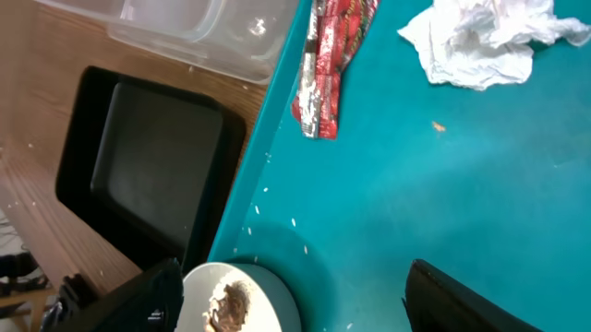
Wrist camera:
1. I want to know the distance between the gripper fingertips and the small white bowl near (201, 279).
roughly 0.20 m
